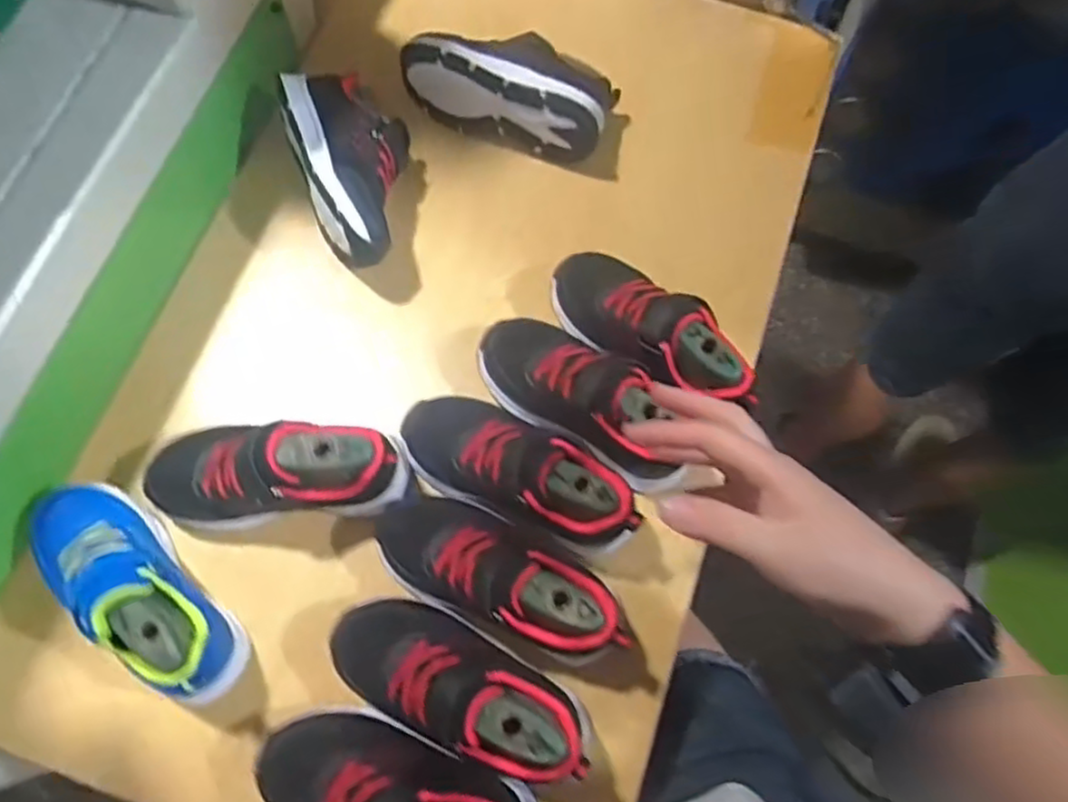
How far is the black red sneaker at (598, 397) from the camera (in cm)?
52.5
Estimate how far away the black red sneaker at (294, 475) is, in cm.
50.4
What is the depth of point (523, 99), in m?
0.581
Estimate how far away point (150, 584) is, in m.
0.443
